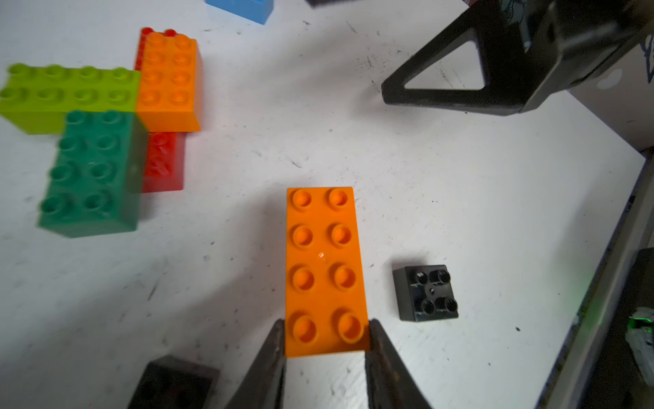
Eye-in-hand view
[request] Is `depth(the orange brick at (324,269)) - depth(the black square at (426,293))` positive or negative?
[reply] negative
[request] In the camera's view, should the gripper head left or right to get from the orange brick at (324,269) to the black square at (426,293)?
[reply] right
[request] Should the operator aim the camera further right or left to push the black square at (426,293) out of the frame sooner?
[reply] left
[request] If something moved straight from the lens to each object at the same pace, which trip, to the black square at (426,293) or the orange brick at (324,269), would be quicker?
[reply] the orange brick
